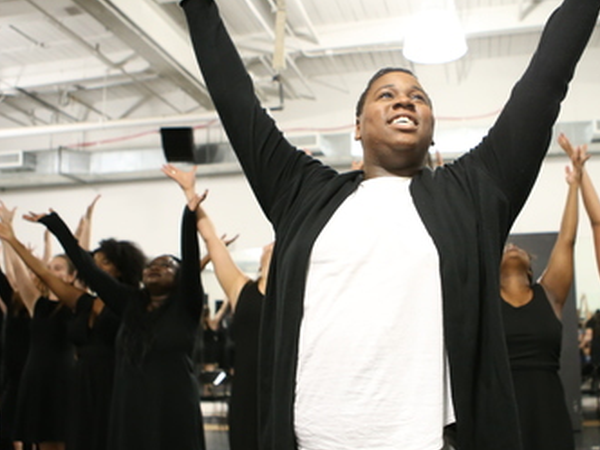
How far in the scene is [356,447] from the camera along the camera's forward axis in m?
1.11

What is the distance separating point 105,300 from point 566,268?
1842 mm

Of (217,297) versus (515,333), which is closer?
(515,333)

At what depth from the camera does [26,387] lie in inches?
154

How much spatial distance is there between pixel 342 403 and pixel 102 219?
31.9ft

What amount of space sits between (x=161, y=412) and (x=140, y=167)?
7051 mm

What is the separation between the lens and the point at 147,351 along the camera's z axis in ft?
9.81

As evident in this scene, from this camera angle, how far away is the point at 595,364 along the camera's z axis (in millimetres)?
8202

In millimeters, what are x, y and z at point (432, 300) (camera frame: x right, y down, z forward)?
(208, 119, 1153)

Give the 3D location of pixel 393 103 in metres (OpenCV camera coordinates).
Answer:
(0.16, -0.21, 1.30)

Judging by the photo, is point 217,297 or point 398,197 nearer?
point 398,197

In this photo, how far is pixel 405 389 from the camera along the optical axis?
111 centimetres

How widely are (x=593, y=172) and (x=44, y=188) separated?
744 cm

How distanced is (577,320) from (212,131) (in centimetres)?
517

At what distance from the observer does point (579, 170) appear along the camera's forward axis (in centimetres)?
250

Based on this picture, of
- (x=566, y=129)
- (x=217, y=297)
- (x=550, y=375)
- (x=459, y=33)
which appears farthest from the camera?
(x=217, y=297)

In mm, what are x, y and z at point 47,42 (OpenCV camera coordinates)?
(-2687, -1963, 8428)

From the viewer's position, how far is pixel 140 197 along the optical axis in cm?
1033

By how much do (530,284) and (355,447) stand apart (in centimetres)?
176

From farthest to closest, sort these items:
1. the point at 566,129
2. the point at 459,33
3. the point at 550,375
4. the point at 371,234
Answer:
the point at 566,129
the point at 459,33
the point at 550,375
the point at 371,234

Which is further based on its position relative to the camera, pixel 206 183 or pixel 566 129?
pixel 206 183

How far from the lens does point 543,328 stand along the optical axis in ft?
8.25

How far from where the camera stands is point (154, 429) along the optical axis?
2921 mm
